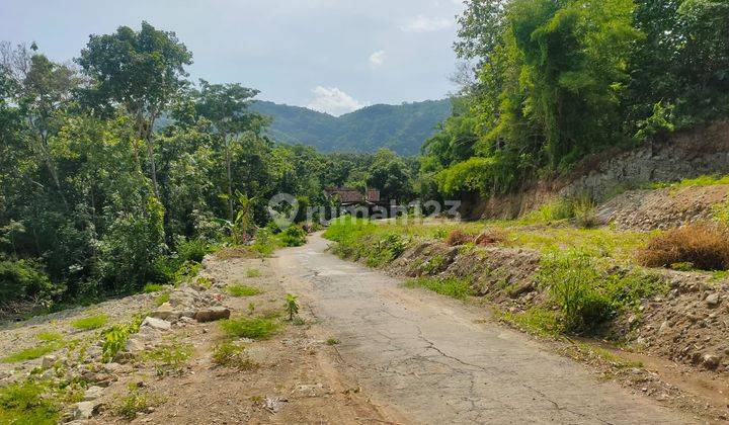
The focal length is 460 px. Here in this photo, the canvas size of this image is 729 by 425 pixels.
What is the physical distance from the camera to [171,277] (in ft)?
65.2

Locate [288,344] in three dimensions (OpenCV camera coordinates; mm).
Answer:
(-1128, 1950, 6746)

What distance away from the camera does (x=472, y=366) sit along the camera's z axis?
544cm

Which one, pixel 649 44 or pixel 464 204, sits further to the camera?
pixel 464 204

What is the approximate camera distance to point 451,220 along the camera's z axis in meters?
30.2

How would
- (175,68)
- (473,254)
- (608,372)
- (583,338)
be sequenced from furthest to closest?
(175,68)
(473,254)
(583,338)
(608,372)

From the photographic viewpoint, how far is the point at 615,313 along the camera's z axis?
6.21 meters

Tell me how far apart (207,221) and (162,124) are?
16.3 metres

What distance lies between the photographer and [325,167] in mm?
72062

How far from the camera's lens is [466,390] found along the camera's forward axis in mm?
4777

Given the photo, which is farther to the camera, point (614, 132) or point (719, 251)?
point (614, 132)

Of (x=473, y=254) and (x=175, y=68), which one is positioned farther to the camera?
(x=175, y=68)

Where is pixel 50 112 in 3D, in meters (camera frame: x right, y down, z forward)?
(-17.06, -5.41, 24.81)

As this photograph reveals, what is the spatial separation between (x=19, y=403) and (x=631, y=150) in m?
18.0

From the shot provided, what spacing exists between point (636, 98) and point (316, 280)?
14.4 metres

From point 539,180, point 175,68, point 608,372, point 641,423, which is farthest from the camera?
point 175,68

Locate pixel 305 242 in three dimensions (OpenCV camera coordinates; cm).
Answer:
(-402, 203, 3100)

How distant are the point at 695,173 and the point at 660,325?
38.6 feet

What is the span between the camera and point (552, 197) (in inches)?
736

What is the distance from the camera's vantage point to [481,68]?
2925 centimetres

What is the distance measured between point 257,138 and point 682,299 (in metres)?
39.5

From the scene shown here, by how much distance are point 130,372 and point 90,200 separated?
918 inches

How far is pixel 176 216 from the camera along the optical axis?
98.8 ft
